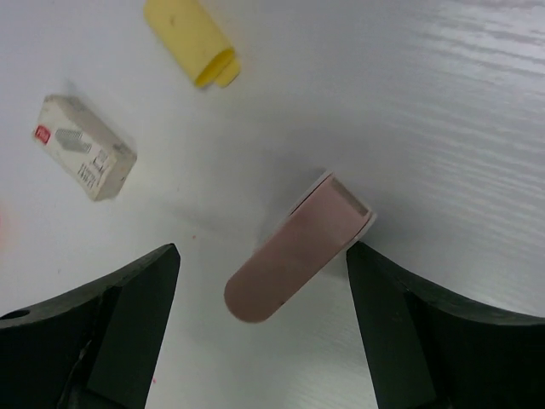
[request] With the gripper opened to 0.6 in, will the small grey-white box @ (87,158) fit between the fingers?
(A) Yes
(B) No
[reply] B
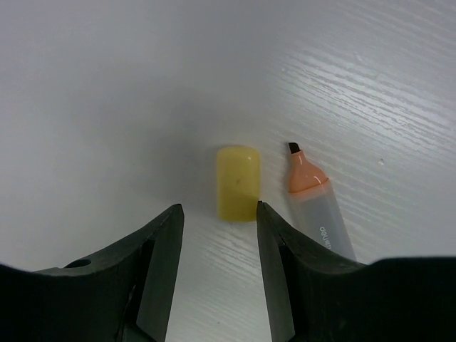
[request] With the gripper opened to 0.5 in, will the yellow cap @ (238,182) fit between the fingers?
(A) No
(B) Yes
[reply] A
